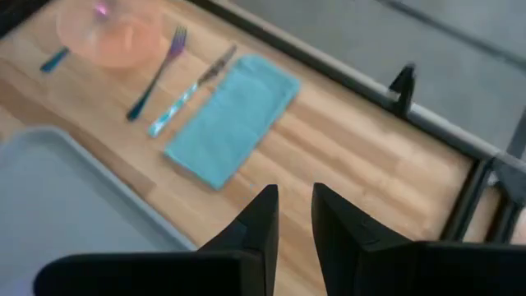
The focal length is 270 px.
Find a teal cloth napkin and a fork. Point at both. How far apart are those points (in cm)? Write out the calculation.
Teal cloth napkin: at (210, 147), depth ≈ 43.2 cm
Fork: at (176, 48), depth ≈ 50.6 cm
Offset in the image plane ≈ 20.7 cm
Depth offset = 50.6 - 43.2 = 7.4 cm
Straight-line distance = √(offset in the image plane² + depth offset²) = √(20.7² + 7.4²) = 22.0 cm
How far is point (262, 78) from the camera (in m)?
0.474
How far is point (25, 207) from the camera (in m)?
0.399
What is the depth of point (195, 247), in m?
0.366
